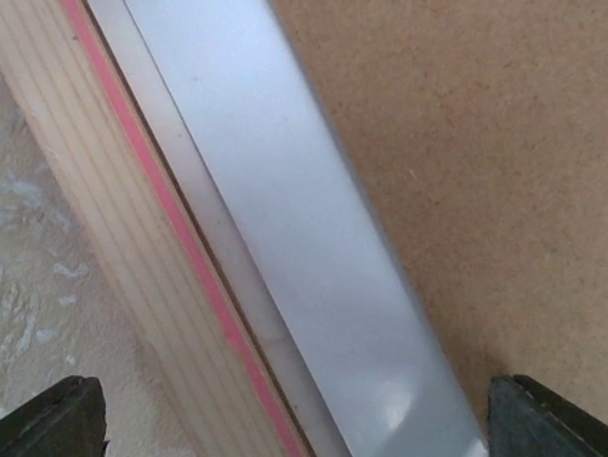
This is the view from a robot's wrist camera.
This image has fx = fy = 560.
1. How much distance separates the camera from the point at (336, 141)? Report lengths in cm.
It's about 9.6 cm away.
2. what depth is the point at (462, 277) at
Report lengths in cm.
The depth is 9.7 cm.
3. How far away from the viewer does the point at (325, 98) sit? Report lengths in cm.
9.5 cm.
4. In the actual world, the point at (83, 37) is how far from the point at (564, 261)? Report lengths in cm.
Just about 8.8 cm.
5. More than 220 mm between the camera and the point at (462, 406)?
No
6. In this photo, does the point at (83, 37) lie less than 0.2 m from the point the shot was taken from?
Yes
